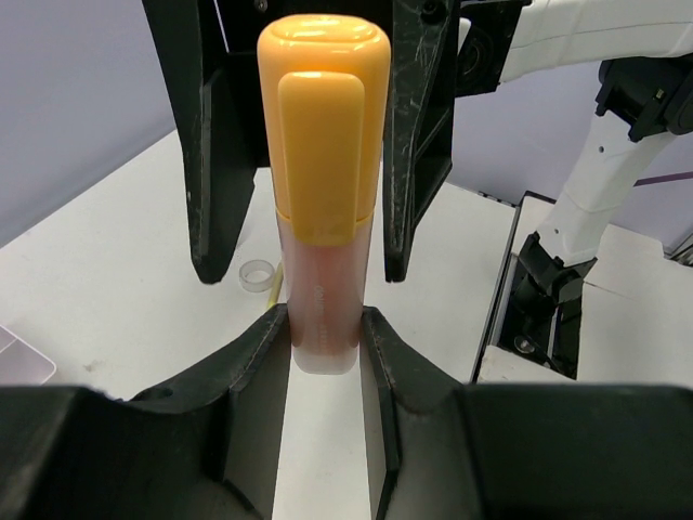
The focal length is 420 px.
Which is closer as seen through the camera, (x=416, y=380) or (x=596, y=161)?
(x=416, y=380)

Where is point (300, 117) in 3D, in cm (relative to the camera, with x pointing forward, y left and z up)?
(6.9, 0.7, 2.4)

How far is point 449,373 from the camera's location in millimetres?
574

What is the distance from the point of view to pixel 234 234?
146 mm

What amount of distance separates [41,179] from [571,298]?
32.84 inches

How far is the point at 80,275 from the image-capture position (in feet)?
2.012

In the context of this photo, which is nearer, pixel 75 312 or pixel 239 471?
pixel 239 471

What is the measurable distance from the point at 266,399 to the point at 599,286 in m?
0.758

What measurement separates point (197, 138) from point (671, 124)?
41.9 cm

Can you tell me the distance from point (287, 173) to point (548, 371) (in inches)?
24.16

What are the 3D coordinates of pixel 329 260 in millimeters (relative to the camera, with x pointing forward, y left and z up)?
(96, 3, 1)

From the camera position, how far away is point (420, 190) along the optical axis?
0.501 feet

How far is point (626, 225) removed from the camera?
2.690ft

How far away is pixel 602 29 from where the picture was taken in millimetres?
282

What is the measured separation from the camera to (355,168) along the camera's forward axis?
77 mm

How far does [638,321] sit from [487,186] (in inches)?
14.75

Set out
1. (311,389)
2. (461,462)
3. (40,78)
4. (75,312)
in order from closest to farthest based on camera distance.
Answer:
(461,462)
(311,389)
(75,312)
(40,78)

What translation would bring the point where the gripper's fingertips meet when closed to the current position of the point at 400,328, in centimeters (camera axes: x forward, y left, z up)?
(46.3, -8.9, -7.2)

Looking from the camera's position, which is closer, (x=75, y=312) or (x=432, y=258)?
(x=75, y=312)

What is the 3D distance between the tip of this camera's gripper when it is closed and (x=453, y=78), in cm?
9.9

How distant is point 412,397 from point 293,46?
6.0 cm

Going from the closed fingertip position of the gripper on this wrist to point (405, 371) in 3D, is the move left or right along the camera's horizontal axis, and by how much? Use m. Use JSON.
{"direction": "right", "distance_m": 0.019}

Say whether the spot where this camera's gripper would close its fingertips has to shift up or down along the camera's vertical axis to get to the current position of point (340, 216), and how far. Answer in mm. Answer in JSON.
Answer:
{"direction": "up", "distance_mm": 27}

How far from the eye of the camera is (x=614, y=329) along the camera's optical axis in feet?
2.137

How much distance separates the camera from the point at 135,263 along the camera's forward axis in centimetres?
63.8

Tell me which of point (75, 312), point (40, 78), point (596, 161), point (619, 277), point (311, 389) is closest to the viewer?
point (596, 161)

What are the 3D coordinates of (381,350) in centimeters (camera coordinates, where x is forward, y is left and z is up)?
(10.1, -0.9, -2.0)
